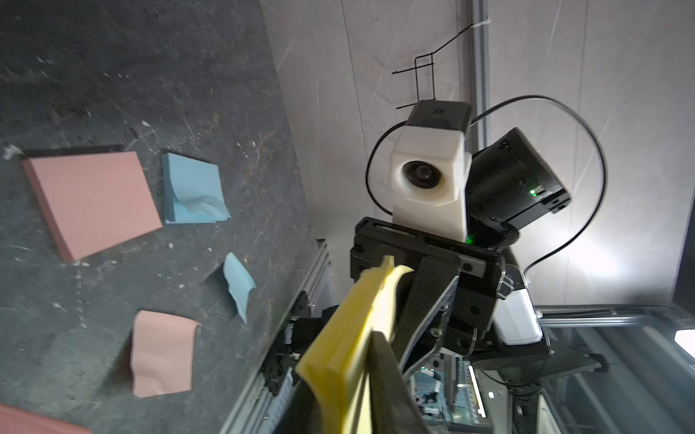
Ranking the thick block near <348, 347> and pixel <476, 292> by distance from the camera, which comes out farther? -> Pixel <476, 292>.
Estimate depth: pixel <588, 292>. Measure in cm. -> The camera is 69.9 cm from pixel <588, 292>.
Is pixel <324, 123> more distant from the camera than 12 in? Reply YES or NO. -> YES.
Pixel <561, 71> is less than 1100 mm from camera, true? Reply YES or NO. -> YES.
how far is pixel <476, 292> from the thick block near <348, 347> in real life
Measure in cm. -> Somewhere around 11.6 cm.
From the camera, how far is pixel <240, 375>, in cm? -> Roughly 38.7 cm.
